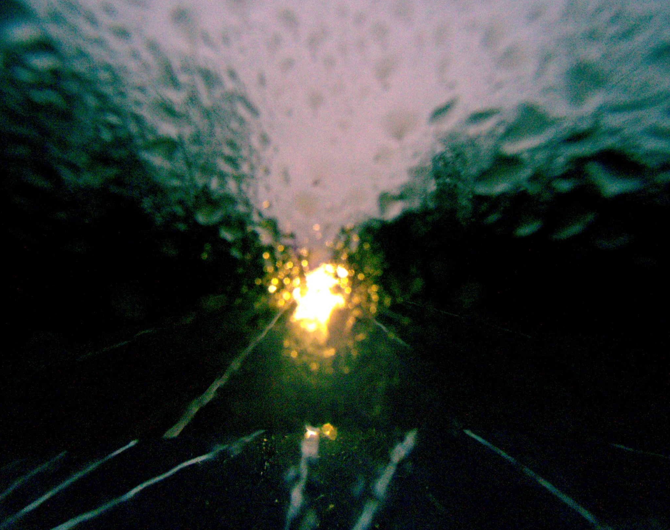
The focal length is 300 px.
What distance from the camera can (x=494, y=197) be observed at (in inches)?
1183

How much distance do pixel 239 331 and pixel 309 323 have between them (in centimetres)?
232

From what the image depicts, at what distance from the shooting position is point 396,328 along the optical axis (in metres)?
9.13

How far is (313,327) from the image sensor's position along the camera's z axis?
9393 millimetres

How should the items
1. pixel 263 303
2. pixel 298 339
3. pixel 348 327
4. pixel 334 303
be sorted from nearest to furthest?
pixel 298 339, pixel 348 327, pixel 334 303, pixel 263 303

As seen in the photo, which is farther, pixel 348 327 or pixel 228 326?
pixel 228 326

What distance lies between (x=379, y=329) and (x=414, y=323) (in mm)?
1725

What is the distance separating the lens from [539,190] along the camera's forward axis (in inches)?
1545

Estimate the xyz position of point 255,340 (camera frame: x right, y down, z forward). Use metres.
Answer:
(-2.05, 1.96, 7.55)

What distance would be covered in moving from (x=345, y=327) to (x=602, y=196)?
2441 cm

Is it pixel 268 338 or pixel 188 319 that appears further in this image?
pixel 188 319

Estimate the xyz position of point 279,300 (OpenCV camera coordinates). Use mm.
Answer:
(-3841, 2480, 20454)

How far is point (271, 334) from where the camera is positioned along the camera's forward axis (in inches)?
336

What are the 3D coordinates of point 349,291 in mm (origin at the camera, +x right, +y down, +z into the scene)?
(1358, 2494, 28392)

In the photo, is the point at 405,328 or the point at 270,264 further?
the point at 270,264

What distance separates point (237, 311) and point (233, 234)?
624 inches

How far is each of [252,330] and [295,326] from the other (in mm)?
1535

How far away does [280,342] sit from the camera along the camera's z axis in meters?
7.46

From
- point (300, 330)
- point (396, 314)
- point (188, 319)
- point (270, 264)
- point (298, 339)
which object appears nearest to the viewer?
point (298, 339)

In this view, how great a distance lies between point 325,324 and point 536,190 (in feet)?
142

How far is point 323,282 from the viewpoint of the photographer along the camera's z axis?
109ft

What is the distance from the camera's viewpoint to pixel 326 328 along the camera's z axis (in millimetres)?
9178

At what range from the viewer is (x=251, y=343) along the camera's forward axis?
24.5ft
